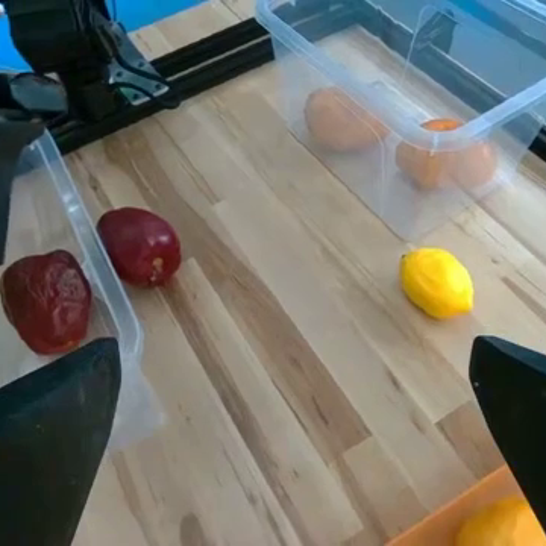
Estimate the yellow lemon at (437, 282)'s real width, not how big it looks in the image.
0.054 m or so.
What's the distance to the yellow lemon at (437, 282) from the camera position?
Somewhere near 0.404 m.
